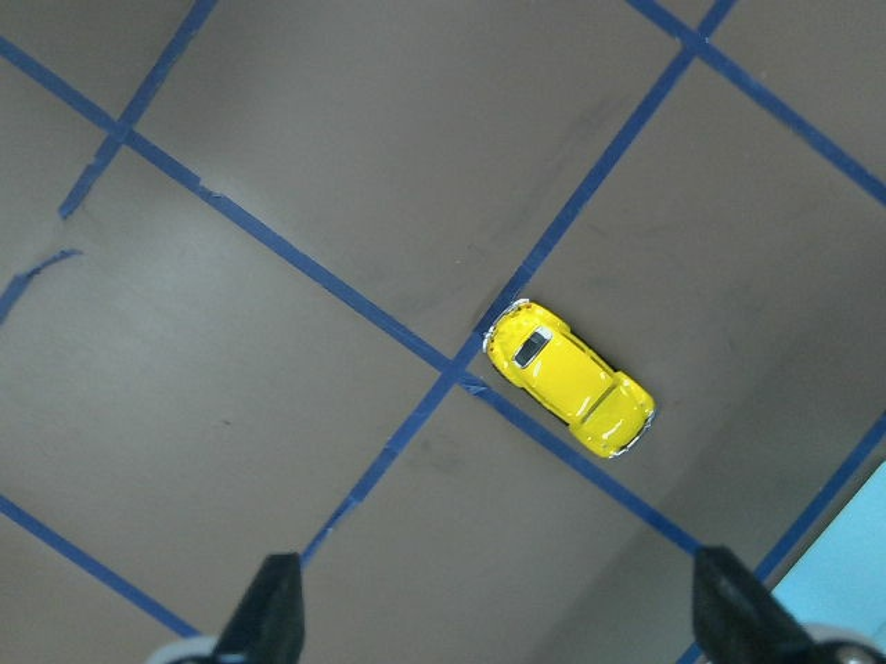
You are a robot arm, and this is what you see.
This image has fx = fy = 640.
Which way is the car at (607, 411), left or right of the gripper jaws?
right
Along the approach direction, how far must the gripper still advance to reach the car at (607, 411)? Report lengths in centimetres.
about 21.4 cm
